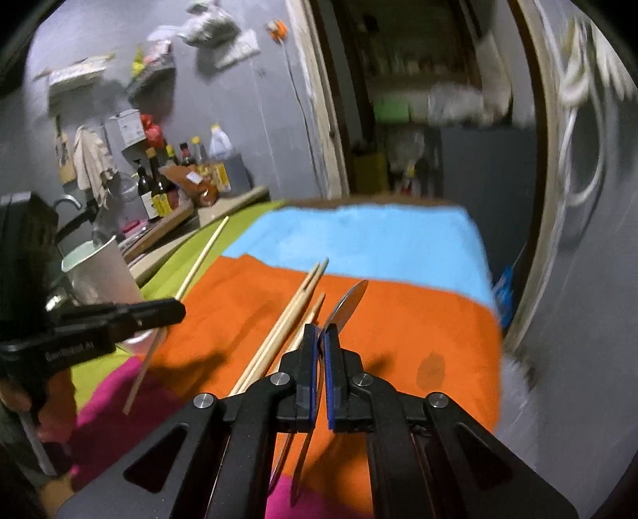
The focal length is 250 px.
Input: Find the distance between the metal spoon at pixel (x=351, y=302) and the camera. Measure in millimetres.
Output: That's 135 millimetres.
Input: Distance from camera: which is greater, point (x=338, y=385) or point (x=250, y=78)?
Output: point (x=250, y=78)
Input: What's the as-the-crow-flies distance from point (x=251, y=272) to the metal spoon at pixel (x=351, y=302)? Measure in millimetres.
Output: They're about 198 millimetres apart.
Input: Tell me the distance between the camera and point (x=369, y=143). Measure in millimetres.
Output: It's 1665 millimetres away.
Input: Can you estimate how far point (x=481, y=297) is from point (x=293, y=294)? Measure in millimetres.
Output: Close to 194 millimetres.
